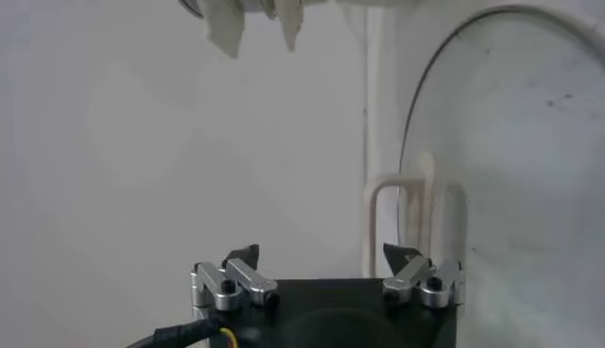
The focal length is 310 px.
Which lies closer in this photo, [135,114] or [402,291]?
[402,291]

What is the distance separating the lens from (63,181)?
62.8 centimetres

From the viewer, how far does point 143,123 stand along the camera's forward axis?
0.61 m

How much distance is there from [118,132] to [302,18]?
51.7 cm

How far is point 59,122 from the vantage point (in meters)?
0.61

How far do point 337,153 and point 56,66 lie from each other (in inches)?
22.74

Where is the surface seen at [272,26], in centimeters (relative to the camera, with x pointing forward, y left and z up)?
(58.5, 6.2, 28.3)

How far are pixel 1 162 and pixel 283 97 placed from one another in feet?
1.93

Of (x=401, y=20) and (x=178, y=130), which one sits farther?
(x=178, y=130)

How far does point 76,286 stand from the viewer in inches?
25.71

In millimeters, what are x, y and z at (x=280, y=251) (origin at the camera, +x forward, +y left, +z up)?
(629, 51, -150)

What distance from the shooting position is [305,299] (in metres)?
0.16

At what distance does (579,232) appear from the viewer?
129mm

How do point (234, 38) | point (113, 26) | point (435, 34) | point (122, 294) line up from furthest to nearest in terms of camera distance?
point (122, 294) → point (113, 26) → point (234, 38) → point (435, 34)

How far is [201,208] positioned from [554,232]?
584 millimetres

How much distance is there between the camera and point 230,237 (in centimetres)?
63.0

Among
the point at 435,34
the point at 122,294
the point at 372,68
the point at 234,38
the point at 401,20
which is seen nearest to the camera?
the point at 435,34

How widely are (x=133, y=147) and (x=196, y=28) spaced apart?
261 millimetres

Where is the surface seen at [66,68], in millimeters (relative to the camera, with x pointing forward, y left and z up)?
(602, 469, 212)

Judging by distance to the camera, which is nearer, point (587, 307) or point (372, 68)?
point (587, 307)

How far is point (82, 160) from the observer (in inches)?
24.49

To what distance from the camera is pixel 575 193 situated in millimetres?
130

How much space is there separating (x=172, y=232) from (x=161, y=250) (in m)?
0.05
